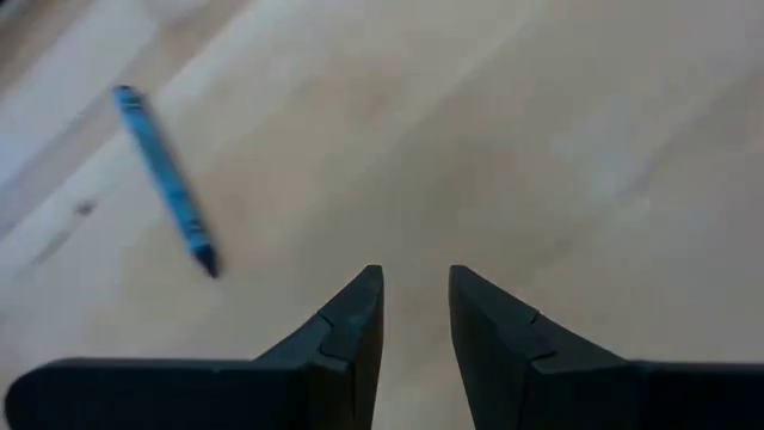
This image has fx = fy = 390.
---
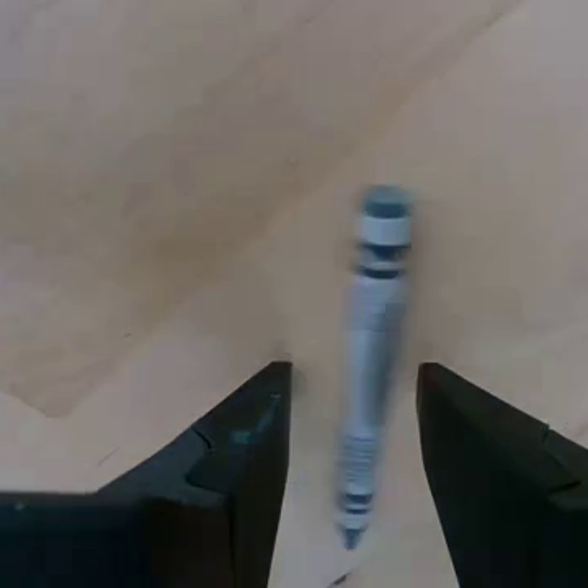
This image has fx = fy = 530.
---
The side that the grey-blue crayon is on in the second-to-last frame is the left.
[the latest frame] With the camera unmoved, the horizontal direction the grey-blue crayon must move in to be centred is left.
